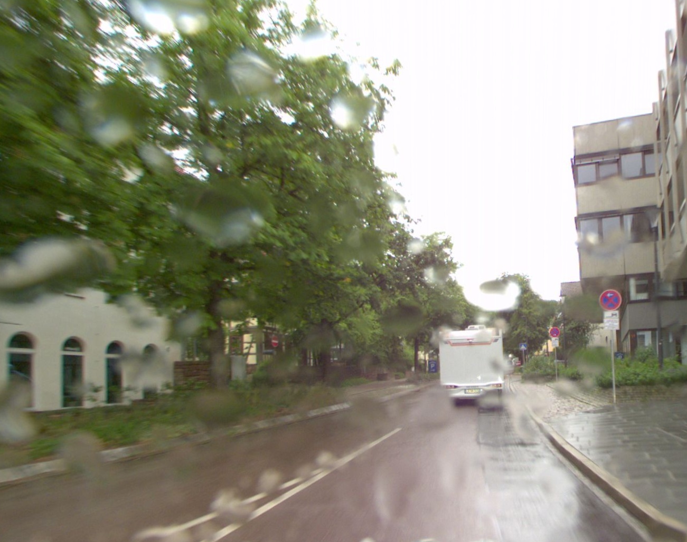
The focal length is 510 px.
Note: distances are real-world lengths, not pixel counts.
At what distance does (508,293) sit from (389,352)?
679 inches

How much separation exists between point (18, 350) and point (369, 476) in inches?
603

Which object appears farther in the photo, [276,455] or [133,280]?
[133,280]

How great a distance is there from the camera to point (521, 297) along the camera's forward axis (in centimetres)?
5657

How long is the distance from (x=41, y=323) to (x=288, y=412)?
352 inches

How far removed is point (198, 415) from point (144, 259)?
17.5 feet

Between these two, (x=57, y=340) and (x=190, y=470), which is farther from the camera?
(x=57, y=340)

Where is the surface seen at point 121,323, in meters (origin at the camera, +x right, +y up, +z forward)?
(-8.11, -2.13, 21.65)

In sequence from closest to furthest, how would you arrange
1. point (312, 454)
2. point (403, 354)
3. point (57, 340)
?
1. point (312, 454)
2. point (57, 340)
3. point (403, 354)

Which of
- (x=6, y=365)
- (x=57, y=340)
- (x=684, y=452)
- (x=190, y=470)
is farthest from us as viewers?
(x=57, y=340)

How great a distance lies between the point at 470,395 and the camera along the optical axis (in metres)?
16.4

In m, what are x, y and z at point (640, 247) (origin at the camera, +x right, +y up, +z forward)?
(16.17, 1.51, 25.81)

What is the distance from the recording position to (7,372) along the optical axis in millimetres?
17540

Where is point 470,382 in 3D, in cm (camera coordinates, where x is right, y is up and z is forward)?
(429, -363, 1646)

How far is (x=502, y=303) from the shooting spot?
5962cm

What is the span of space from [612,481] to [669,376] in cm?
928

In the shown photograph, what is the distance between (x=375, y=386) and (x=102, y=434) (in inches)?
960

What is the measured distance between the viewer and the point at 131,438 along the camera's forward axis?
10.5 metres

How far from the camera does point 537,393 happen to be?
753 inches

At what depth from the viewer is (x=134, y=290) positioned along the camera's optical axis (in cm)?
1075

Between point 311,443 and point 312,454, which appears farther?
point 311,443

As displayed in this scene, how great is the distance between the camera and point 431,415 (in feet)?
44.2

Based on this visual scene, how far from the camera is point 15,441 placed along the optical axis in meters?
10.0
